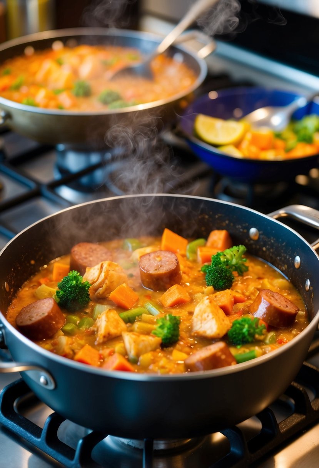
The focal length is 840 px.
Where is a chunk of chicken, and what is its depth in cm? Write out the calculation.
Location: (104, 279)
Opposite edges: (89, 289), (122, 268)
Apparent size = sqrt((122 - 89)^2 + (289 - 268)^2) = 39 px
Actual size: about 3.8 cm
Depth = focal length * actual size / apparent size = 840 * 3.8 / 39 = 81.8 cm
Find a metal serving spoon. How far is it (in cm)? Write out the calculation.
Location: (277, 114)
Opposite edges: (249, 123), (318, 93)
Apparent size = sqrt((318 - 249)^2 + (123 - 93)^2) = 75 px
Actual size: about 10.1 cm
Depth = focal length * actual size / apparent size = 840 * 10.1 / 75 = 113.1 cm
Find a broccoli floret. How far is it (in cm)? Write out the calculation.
Location: (225, 267)
Opposite edges: (207, 285), (245, 247)
Apparent size = sqrt((245 - 207)^2 + (285 - 247)^2) = 54 px
Actual size: about 5.3 cm
Depth = focal length * actual size / apparent size = 840 * 5.3 / 54 = 82.4 cm
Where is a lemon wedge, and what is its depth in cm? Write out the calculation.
Location: (218, 130)
Opposite edges: (194, 126), (243, 134)
Apparent size = sqrt((243 - 194)^2 + (134 - 126)^2) = 50 px
Actual size: about 6.3 cm
Depth = focal length * actual size / apparent size = 840 * 6.3 / 50 = 105.8 cm
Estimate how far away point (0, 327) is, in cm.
67.7
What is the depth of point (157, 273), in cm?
81.7
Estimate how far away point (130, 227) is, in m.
0.92
